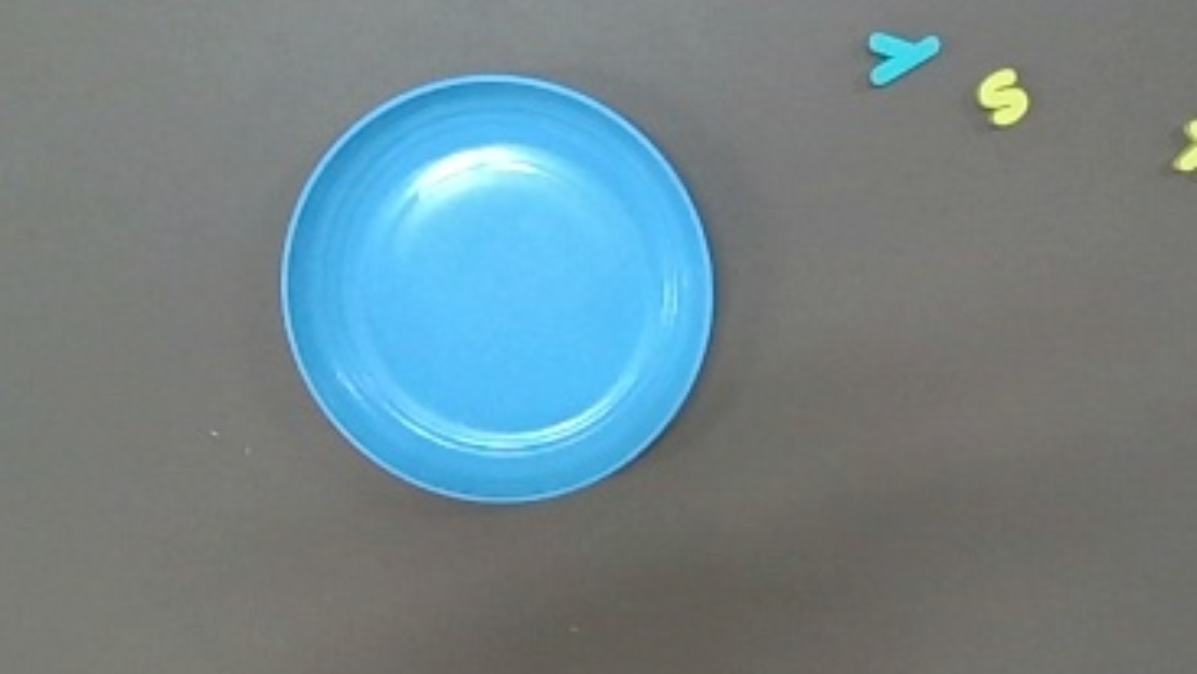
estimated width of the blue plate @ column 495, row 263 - 19.8 cm
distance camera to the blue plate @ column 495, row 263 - 59.7 cm
